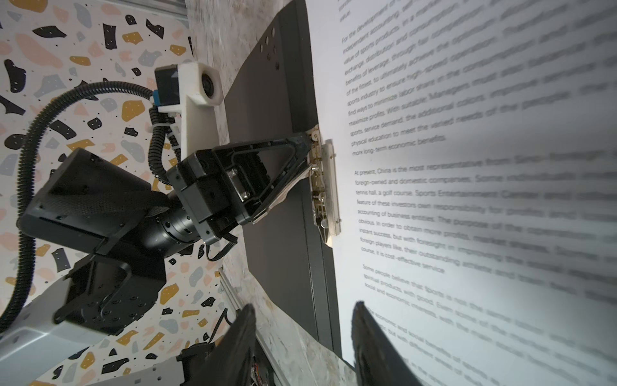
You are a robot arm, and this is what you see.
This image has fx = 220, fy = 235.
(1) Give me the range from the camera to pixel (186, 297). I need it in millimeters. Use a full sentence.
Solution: Pixel (186, 297) appears at a camera distance of 691 mm.
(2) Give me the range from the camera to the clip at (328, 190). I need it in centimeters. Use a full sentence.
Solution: The distance between the lens and the clip at (328, 190) is 17.6 cm.
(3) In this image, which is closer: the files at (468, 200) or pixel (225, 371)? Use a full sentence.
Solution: Checking the files at (468, 200) against pixel (225, 371), the one with less depth is pixel (225, 371).
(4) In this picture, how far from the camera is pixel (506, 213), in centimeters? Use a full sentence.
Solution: From the viewpoint of this photo, pixel (506, 213) is 8.9 cm away.
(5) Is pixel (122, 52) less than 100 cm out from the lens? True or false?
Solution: true
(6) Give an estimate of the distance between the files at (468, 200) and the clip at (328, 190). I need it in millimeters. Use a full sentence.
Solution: The estimated distance from the clip at (328, 190) to the files at (468, 200) is 95 mm.
